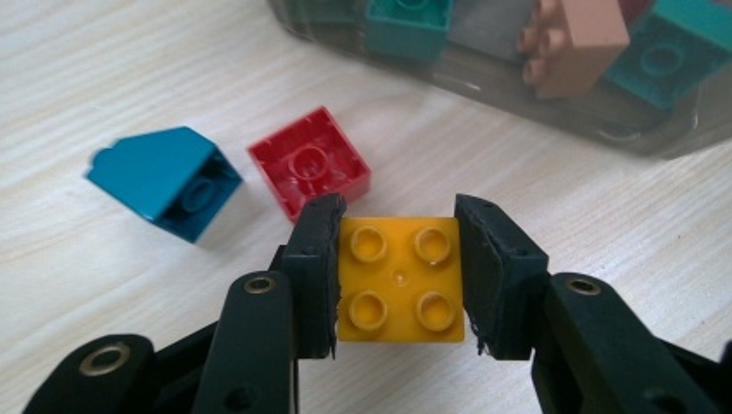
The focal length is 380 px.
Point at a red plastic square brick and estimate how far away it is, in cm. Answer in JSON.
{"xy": [308, 168], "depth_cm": 13.7}
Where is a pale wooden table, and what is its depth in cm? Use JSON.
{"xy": [106, 78], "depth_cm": 16.6}
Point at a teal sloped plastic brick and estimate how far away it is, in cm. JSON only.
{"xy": [163, 181], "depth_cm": 11.7}
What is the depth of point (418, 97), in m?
0.163
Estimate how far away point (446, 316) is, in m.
0.083
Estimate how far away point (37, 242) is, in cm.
14.3
